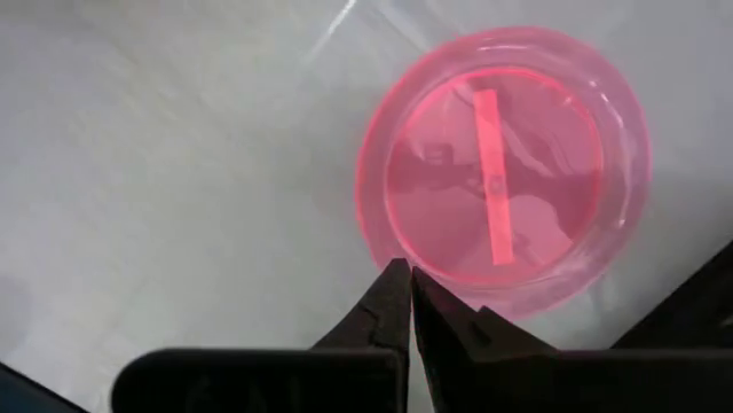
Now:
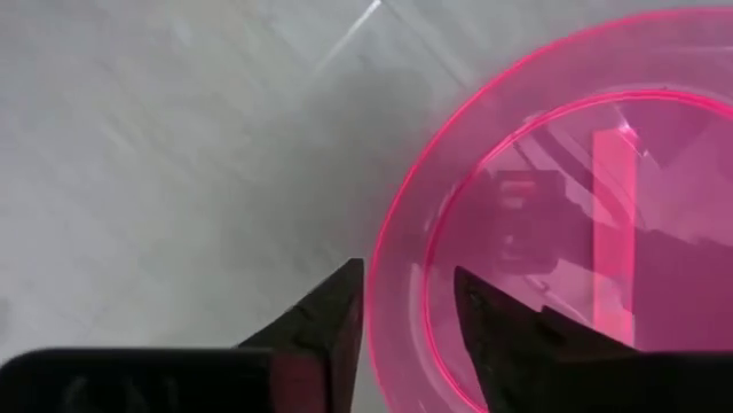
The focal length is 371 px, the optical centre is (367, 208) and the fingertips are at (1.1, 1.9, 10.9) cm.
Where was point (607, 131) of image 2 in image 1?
[480, 91]
